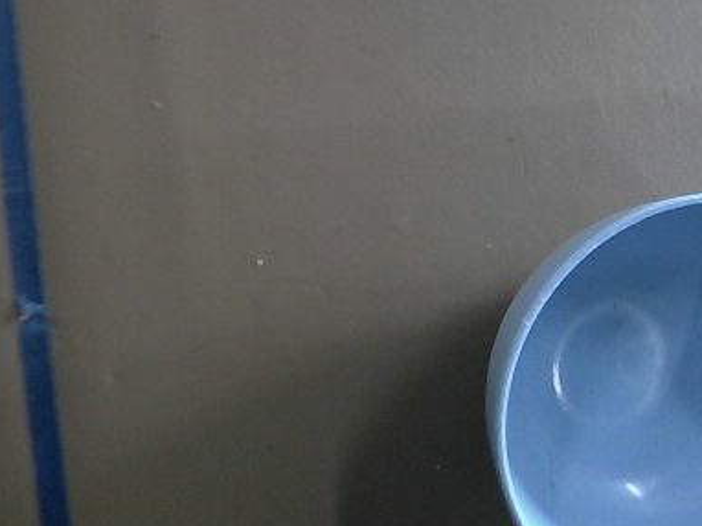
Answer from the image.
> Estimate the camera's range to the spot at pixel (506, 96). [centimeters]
29.9
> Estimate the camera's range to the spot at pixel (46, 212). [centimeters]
27.6
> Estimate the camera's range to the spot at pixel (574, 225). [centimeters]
31.1
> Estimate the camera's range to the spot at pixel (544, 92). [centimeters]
30.1
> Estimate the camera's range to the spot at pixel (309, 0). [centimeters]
28.2
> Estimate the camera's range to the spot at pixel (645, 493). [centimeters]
30.4
